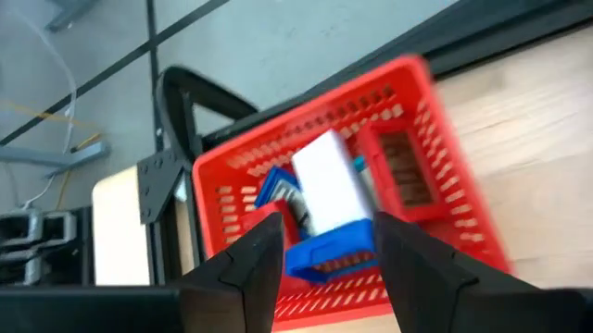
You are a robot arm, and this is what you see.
**Lateral avoidance of the red tray seen at [417, 84]: which direction should the gripper move?
(A) left
(B) right**
A

**Looking at the photo, should the gripper move up or down to increase its distance from the red tray seen at [417, 84]?
(A) down
(B) up**
A

**Hey, how would you shift the red tray seen at [417, 84] so it ends up where the white block seen at [329, 186] is? Use the camera's left/right, up/down and forward/back.
(A) right 0.037 m, up 0.049 m, forward 0.036 m
(B) left 0.037 m, down 0.049 m, forward 0.036 m
(C) left 0.037 m, up 0.049 m, forward 0.036 m
(D) right 0.037 m, down 0.049 m, forward 0.036 m**
B

